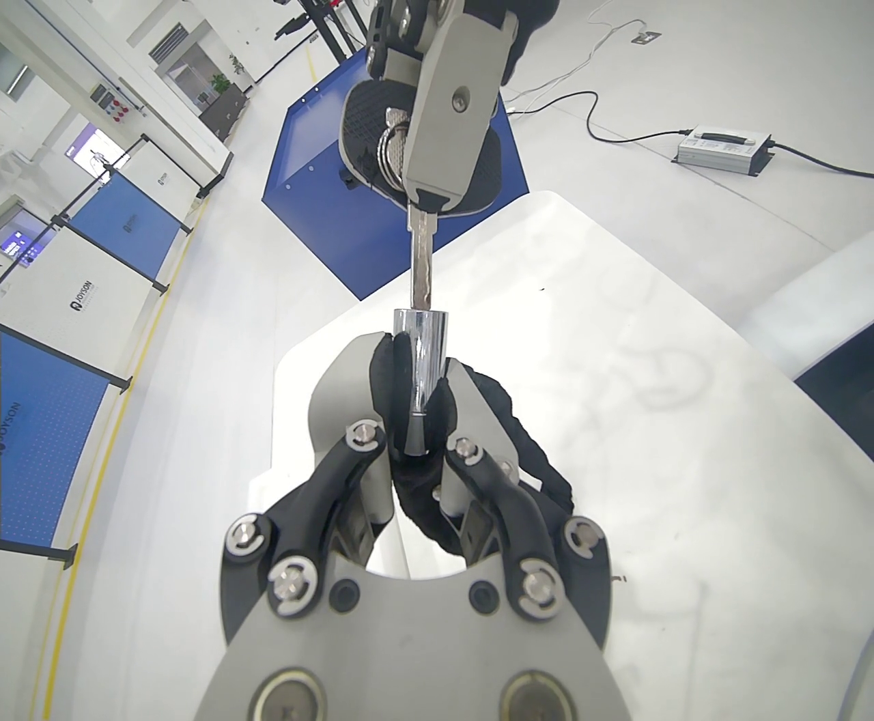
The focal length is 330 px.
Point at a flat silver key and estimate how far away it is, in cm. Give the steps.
Location: (423, 267)
Opposite edges: (422, 212), (422, 310)
Size in the image = 310 − 212 = 98 px
True size ≈ 3.2 cm
Depth = focal length × true size / size in the image = 330 × 3.2 / 98 = 10.8 cm
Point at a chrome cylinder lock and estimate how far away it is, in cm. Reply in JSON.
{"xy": [421, 338], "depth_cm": 11.2}
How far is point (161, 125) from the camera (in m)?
4.392
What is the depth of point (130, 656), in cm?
127.8
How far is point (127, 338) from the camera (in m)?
3.130
